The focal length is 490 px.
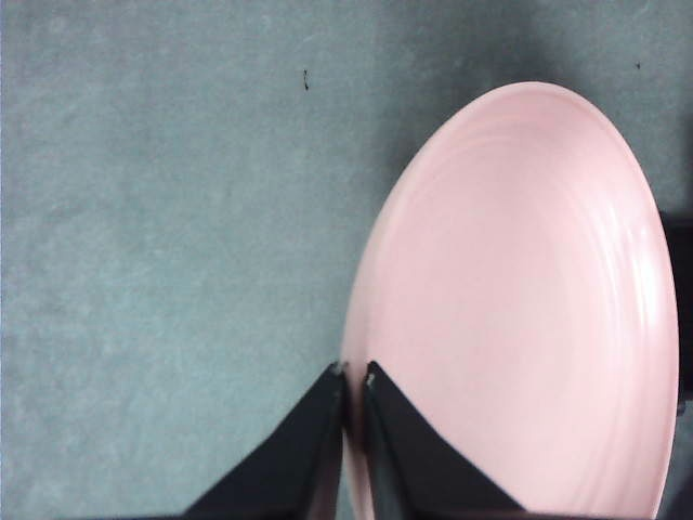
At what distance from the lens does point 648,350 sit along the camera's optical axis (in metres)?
0.251

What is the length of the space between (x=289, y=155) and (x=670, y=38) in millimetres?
277

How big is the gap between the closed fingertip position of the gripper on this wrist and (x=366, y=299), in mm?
24

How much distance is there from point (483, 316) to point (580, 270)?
0.067 meters

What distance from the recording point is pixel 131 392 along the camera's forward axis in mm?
367

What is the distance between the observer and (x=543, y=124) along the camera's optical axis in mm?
195

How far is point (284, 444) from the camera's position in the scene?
0.085 m

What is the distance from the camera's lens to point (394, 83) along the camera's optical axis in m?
0.362

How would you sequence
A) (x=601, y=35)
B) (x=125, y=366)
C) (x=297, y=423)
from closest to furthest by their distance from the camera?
(x=297, y=423) → (x=601, y=35) → (x=125, y=366)

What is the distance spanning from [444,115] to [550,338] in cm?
19.3

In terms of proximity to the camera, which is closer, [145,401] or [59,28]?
[145,401]

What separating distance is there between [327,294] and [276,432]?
0.264m

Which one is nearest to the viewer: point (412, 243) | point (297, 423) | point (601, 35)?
point (297, 423)

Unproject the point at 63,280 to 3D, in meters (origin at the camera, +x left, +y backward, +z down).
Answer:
(0.226, -0.384, 0.015)

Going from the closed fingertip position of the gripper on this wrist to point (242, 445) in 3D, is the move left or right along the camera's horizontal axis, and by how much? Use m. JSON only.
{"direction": "left", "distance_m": 0.081}

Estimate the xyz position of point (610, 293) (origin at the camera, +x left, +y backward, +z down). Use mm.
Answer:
(-126, -243, 16)

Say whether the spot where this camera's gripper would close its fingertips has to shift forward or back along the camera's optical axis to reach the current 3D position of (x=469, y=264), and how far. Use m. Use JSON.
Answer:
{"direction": "forward", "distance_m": 0.068}

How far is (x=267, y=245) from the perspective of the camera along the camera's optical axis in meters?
0.363

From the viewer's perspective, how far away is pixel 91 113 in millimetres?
395

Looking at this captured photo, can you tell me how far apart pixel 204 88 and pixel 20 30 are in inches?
7.05

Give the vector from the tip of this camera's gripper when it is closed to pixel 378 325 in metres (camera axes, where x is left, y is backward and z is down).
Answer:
(-0.007, -0.041, -0.008)

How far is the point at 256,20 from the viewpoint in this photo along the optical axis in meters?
0.383

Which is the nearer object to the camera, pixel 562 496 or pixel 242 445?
pixel 562 496

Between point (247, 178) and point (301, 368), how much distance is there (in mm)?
147

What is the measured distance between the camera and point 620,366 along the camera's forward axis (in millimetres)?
248

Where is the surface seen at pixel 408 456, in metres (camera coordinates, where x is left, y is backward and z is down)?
(-0.009, -0.080, 0.032)

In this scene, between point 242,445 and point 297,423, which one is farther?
point 242,445
